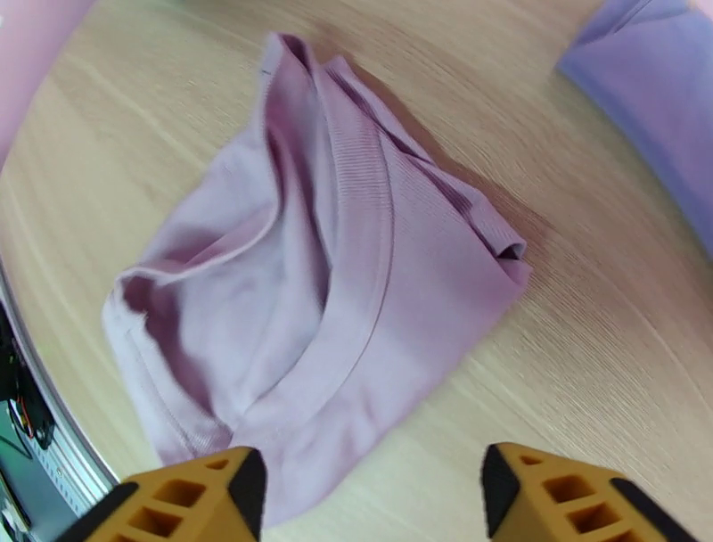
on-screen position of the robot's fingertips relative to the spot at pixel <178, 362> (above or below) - below
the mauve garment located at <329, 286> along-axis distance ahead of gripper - 4.0 inches
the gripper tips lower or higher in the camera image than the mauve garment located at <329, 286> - lower
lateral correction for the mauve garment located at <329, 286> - 0.8 inches to the left
